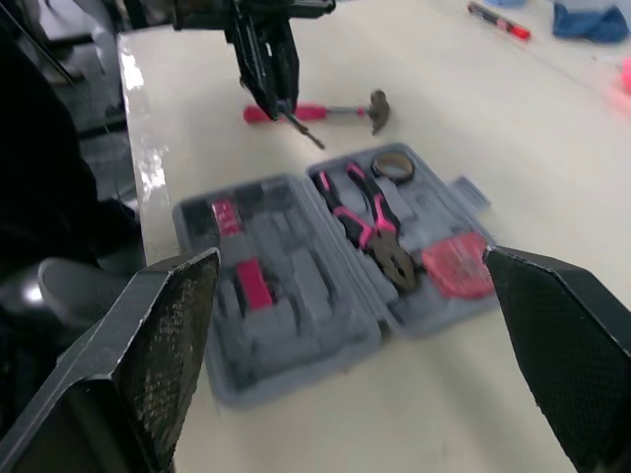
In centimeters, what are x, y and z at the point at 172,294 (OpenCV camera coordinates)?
(-2.7, 1.1, 7.2)

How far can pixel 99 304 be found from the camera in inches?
16.39

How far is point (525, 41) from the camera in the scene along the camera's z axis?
1.906 feet

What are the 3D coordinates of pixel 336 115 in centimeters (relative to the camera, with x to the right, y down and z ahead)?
(2.7, -14.5, 46.3)

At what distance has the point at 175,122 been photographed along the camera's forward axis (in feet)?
1.56

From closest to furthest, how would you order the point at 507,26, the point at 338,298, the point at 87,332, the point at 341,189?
the point at 87,332 < the point at 338,298 < the point at 341,189 < the point at 507,26

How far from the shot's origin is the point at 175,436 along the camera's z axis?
71 mm

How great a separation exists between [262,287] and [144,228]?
0.15 m

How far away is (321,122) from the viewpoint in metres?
0.46

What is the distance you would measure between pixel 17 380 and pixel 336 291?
0.882 feet

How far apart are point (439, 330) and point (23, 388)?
1.101ft

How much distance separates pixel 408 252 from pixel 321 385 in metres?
0.13

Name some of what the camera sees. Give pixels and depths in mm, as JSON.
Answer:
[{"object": "pink-handled hammer", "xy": [315, 110], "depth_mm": 455}]

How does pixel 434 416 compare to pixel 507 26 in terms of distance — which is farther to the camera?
pixel 507 26

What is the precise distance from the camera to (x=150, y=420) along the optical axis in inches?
2.44

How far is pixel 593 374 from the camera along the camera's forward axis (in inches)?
2.46

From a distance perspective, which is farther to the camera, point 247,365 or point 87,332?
point 247,365

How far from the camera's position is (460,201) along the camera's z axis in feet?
1.12
